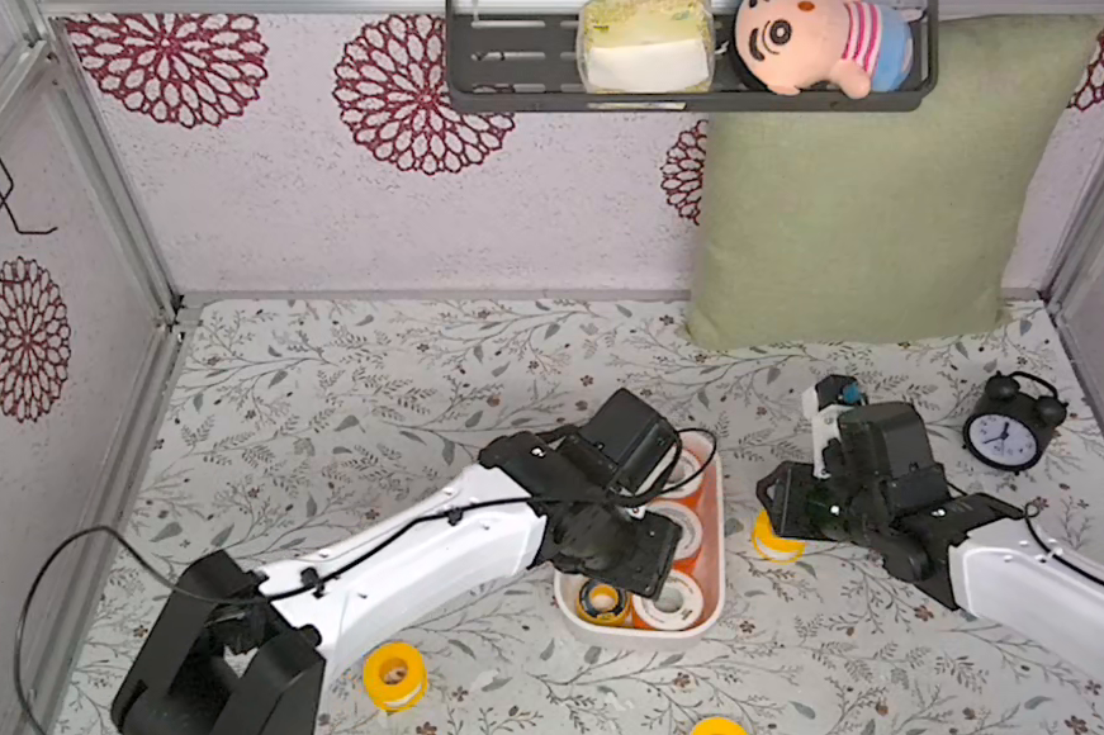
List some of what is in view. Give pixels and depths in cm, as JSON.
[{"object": "green white tissue pack", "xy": [634, 43], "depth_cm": 91.8}, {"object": "green linen pillow", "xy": [813, 224], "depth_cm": 103.5}, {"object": "cartoon boy plush doll", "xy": [799, 32], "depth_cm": 85.9}, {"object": "black twin-bell alarm clock", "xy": [1017, 413], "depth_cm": 102.1}]
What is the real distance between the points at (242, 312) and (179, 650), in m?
0.821
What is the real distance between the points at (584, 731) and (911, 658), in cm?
32.8
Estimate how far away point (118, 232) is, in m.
1.161
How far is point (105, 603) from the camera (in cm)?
96.9
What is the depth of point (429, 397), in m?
1.136
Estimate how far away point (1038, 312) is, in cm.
123.4
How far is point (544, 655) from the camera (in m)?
0.930
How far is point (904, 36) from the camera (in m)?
0.894
